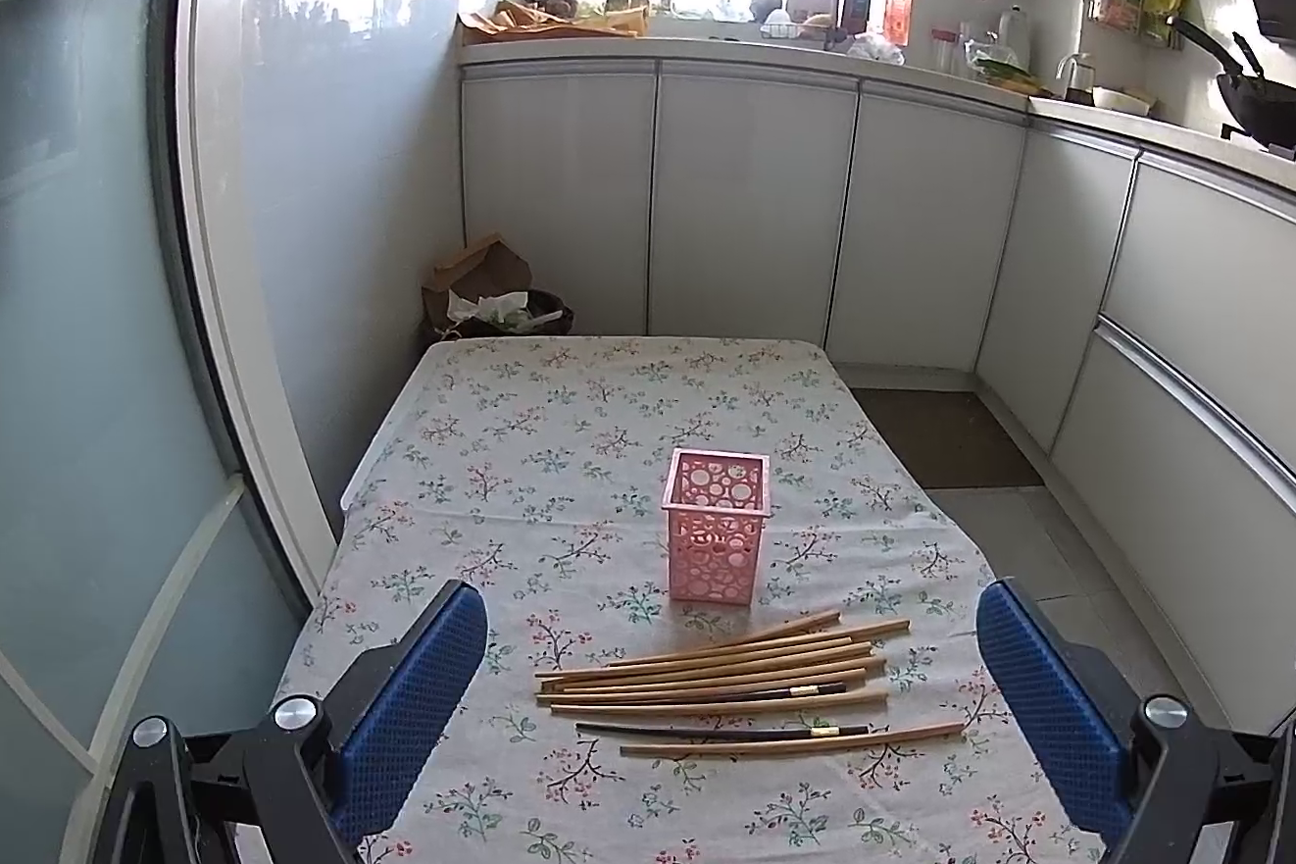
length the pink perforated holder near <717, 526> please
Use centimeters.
About 12.5 centimeters, I think.
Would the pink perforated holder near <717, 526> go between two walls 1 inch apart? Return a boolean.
false
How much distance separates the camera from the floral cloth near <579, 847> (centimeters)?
Somewhere near 28.6 centimeters.
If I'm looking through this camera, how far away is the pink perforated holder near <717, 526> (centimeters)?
Depth: 43.7 centimeters.
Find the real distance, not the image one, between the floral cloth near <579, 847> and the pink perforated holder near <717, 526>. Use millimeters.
roughly 246 millimeters
